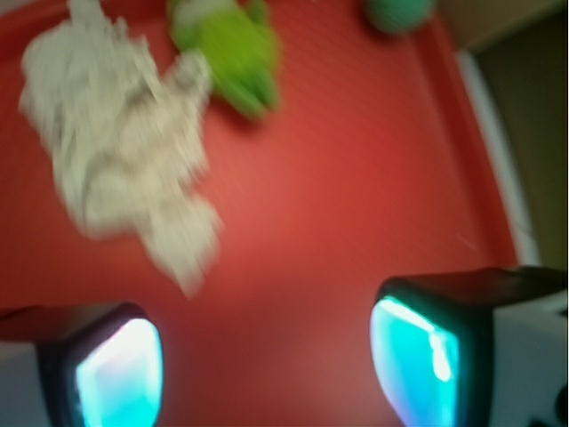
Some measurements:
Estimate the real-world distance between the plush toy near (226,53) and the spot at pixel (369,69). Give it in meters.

~0.096 m

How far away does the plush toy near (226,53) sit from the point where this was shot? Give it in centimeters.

~13.3 cm

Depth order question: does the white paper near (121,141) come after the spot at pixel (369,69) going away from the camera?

No

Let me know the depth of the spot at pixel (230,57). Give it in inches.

~5.2 in

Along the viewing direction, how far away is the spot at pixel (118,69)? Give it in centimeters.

~13.7 cm

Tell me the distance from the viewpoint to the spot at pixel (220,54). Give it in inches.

~5.2 in

